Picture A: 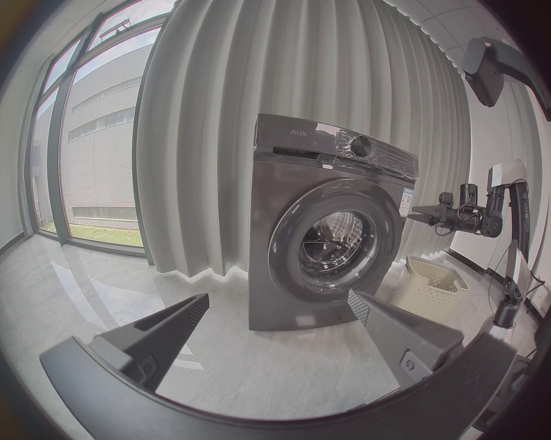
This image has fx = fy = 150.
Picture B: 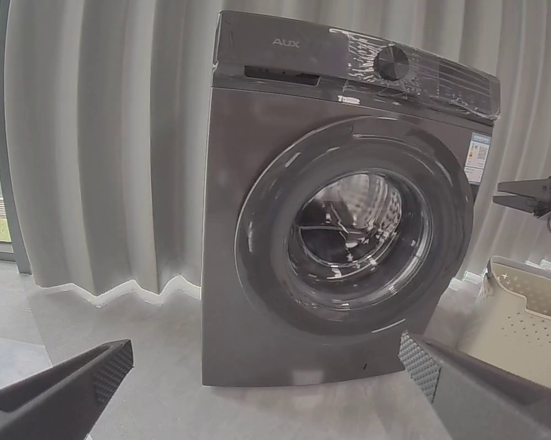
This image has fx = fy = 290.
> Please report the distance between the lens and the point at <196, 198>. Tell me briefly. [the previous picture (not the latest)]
About 0.754 metres from the camera.
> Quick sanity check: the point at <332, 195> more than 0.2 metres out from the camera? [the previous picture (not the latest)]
Yes.
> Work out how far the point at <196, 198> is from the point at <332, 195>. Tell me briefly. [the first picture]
0.690 metres
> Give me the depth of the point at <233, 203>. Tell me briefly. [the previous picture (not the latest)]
Close to 0.830 metres.
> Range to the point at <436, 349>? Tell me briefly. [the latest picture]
Roughly 0.079 metres.
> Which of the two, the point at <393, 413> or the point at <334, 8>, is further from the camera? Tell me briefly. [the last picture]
The point at <334, 8>, it's more distant.
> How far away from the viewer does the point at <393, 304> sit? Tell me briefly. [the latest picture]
It's about 0.655 metres away.
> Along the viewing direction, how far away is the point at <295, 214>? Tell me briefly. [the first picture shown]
Maybe 0.414 metres.
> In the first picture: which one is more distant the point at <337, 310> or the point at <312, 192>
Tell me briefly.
The farther one is the point at <337, 310>.
